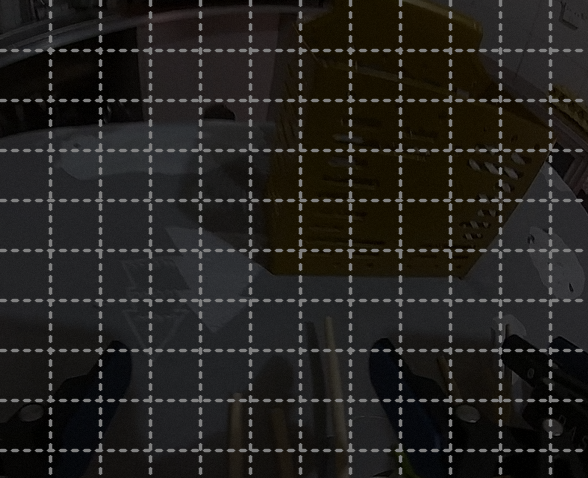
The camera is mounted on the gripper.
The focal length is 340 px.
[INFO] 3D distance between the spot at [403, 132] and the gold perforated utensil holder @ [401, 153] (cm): 1.1
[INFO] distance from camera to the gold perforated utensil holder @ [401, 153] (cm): 14.8
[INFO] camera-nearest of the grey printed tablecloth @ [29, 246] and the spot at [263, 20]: grey printed tablecloth @ [29, 246]
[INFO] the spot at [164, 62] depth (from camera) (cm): 83.5
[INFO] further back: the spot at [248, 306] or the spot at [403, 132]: spot at [248, 306]
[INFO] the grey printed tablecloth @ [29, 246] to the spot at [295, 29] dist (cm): 21.0
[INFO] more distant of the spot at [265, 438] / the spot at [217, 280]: spot at [217, 280]
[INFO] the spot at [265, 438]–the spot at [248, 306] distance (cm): 7.3
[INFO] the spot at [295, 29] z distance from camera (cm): 15.1
